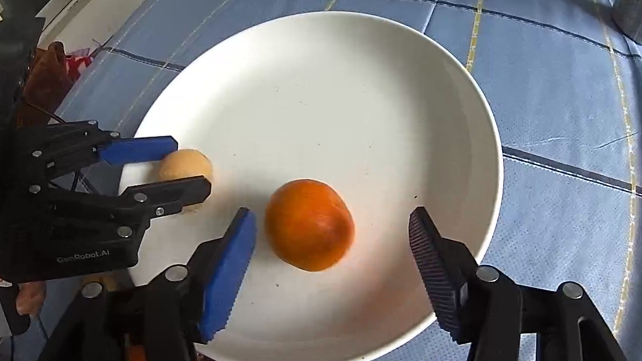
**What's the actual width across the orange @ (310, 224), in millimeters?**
43 mm.

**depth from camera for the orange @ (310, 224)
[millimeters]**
140 mm.

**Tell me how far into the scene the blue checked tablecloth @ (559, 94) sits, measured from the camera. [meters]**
0.206 m.

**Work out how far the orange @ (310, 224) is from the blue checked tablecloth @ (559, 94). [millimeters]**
222 mm.

